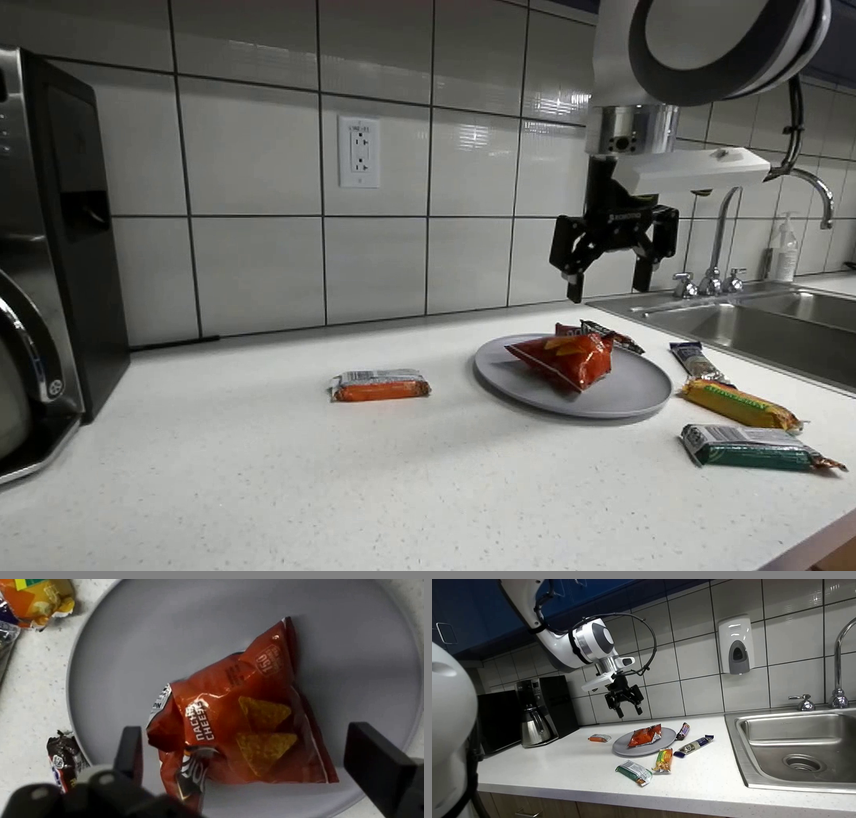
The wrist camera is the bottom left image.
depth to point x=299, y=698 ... 10.9 inches.
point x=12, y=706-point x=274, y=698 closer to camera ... Point x=274, y=698.
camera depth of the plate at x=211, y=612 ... 10.6 inches.
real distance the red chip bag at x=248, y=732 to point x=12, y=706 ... 8.0 inches.
